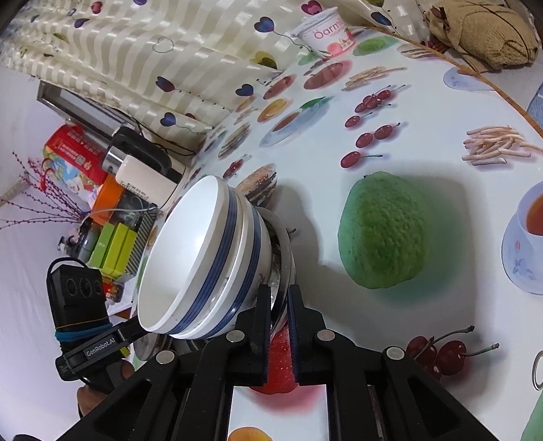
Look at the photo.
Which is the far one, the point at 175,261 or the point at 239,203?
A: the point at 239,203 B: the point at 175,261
B
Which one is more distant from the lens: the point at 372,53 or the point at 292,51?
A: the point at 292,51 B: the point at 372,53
A
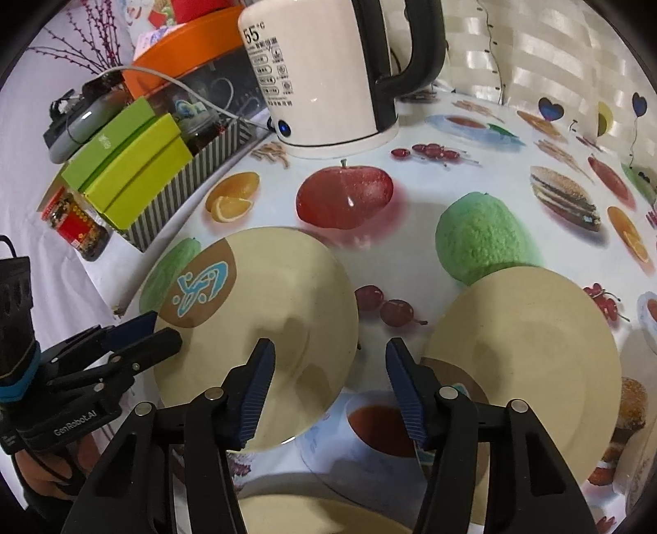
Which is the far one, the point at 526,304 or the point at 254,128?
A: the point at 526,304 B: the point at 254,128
B
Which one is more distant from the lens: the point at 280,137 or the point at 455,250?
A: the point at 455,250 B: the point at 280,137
B
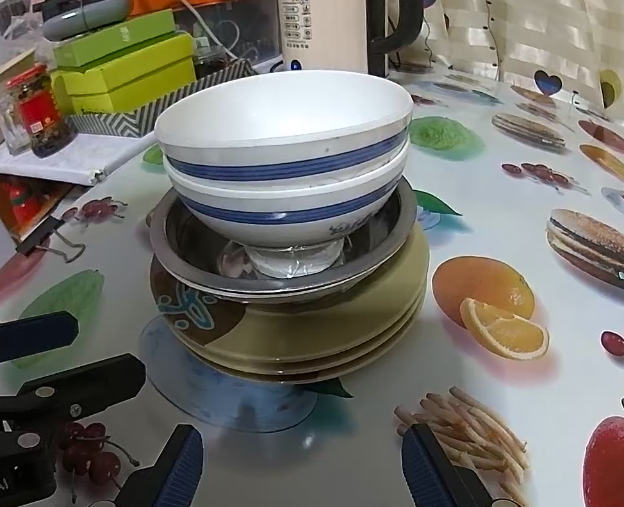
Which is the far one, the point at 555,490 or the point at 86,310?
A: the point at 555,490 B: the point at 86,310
B
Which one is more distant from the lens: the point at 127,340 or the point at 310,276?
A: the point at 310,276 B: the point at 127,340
B
